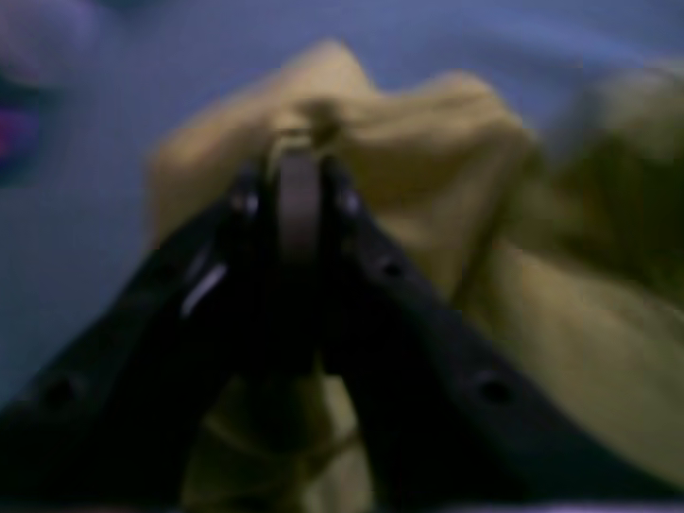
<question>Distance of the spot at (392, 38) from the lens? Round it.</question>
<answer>The spot at (392, 38) sits about 28 cm away.</answer>
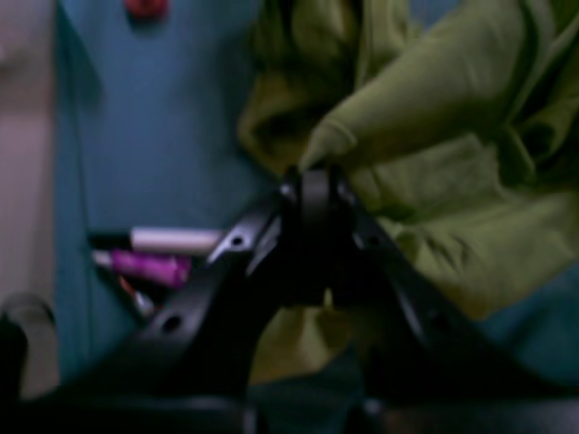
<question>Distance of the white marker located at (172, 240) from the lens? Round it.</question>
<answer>The white marker located at (172, 240) sits about 29 cm away.</answer>
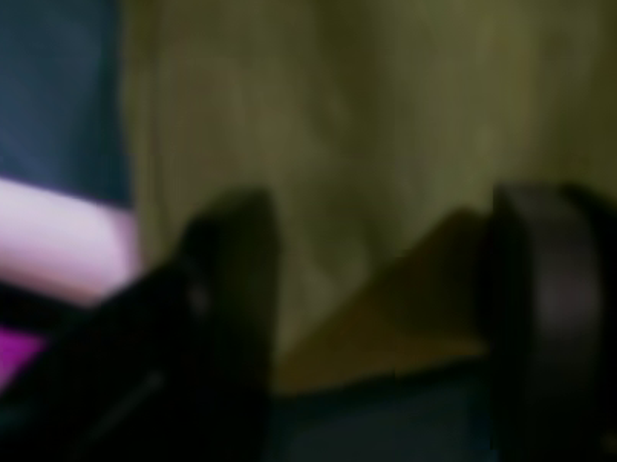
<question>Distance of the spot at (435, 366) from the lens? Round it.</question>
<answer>The spot at (435, 366) sits about 13 cm away.</answer>
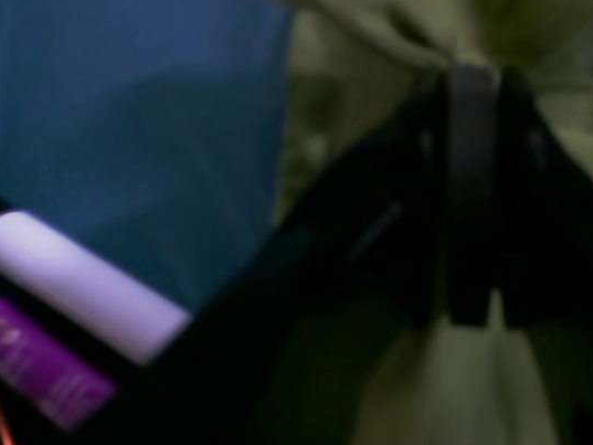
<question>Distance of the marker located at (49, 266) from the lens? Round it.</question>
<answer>The marker located at (49, 266) sits about 19 cm away.</answer>
